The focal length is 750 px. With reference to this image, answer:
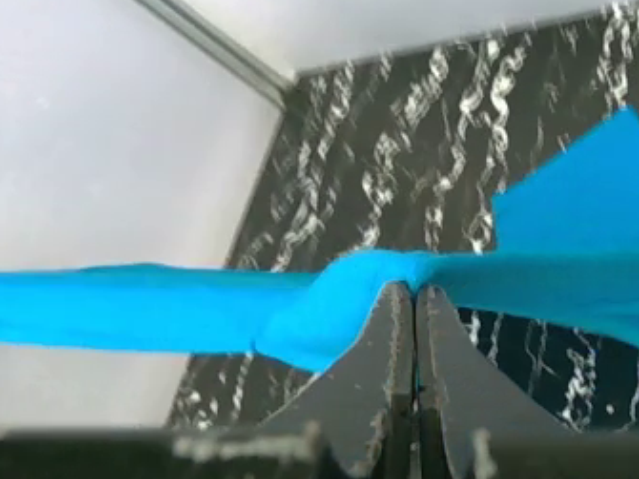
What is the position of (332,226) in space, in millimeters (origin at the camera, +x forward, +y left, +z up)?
(890, -17, 16)

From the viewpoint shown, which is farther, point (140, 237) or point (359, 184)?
point (140, 237)

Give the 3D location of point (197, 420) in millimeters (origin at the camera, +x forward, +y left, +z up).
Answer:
(908, 139, -210)

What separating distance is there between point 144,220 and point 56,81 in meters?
0.199

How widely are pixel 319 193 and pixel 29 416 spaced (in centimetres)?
41.7

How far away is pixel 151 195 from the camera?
39.41 inches

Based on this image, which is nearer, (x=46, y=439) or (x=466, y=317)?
(x=46, y=439)

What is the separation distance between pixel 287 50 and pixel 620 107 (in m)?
0.507

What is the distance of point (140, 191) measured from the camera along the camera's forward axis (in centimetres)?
99.1

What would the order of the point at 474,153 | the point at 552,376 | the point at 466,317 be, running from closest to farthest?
the point at 552,376
the point at 466,317
the point at 474,153

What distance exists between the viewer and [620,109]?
0.673 metres

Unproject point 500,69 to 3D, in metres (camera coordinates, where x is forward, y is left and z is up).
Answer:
(0.807, -0.201, 0.189)

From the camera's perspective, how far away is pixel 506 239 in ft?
2.309

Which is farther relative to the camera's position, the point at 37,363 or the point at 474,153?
the point at 37,363

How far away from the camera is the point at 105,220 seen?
0.963m

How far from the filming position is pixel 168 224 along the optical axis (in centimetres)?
101.9

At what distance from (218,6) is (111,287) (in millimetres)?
829

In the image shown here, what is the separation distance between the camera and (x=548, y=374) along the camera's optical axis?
61.6 centimetres

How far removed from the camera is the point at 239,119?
1091mm

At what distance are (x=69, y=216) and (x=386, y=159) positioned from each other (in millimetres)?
382

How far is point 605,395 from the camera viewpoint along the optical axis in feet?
1.882

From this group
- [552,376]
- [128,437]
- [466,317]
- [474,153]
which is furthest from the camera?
[474,153]

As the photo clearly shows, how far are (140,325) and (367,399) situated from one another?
0.492 feet
